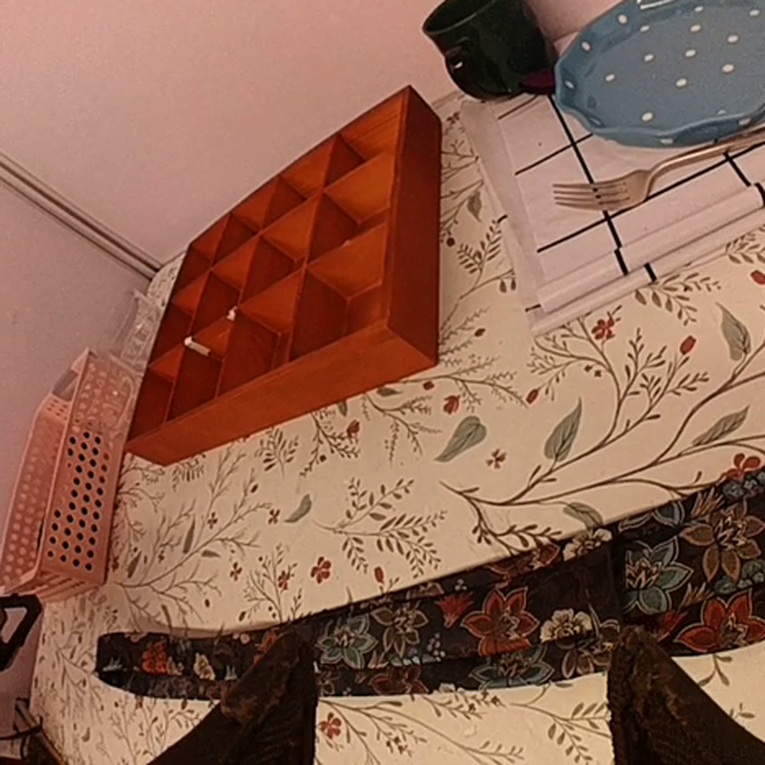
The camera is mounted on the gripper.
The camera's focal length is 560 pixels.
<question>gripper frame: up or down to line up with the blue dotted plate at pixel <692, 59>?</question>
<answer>up</answer>
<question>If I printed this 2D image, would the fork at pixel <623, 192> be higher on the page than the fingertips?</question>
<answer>yes</answer>
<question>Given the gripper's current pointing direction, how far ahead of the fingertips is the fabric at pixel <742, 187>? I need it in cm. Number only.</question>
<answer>21.8</answer>
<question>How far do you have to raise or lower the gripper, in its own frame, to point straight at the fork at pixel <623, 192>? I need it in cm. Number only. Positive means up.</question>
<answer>4.9</answer>
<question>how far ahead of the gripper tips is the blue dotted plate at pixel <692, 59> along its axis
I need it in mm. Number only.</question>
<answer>315</answer>
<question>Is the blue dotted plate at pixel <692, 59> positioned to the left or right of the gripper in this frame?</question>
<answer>right</answer>
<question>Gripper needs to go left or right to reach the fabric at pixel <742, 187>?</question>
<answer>right</answer>
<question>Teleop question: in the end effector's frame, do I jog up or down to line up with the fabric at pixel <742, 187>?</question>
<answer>up</answer>
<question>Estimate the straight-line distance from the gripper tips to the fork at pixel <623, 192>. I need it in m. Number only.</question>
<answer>0.287</answer>
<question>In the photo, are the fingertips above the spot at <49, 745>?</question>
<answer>yes</answer>
